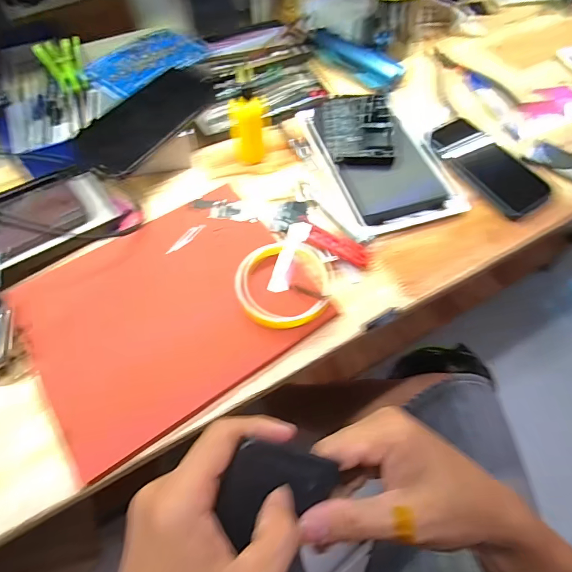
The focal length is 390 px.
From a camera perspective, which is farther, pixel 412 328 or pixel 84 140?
pixel 412 328

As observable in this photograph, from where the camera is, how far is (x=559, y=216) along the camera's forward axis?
415mm

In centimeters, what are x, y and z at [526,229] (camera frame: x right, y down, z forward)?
(25.1, -5.9, 41.0)

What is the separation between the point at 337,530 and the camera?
8.63 inches

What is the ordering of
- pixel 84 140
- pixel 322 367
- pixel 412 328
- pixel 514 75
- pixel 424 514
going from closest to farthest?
1. pixel 424 514
2. pixel 84 140
3. pixel 514 75
4. pixel 322 367
5. pixel 412 328

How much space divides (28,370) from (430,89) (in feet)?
1.835

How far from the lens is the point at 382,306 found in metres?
0.369

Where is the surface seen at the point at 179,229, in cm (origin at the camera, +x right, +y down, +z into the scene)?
(-10.9, -5.7, 39.9)

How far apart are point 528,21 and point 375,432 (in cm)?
67.7

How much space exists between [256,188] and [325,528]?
0.326 m

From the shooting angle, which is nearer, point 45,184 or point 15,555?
point 45,184

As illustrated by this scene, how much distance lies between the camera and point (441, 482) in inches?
8.92

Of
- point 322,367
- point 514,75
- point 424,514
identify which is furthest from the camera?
point 322,367

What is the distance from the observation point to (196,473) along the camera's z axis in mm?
190

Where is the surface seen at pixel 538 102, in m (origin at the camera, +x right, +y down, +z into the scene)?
(0.325, -0.237, 0.506)

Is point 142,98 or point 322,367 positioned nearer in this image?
point 142,98

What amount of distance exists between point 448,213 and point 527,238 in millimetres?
84

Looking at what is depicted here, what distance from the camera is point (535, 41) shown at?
0.579 meters

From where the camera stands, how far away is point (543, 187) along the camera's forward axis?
0.430 m

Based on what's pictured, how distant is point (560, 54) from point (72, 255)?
2.191ft

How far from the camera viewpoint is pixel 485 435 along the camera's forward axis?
1.611 ft

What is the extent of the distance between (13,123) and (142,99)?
6.53 inches

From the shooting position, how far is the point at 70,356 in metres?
0.333
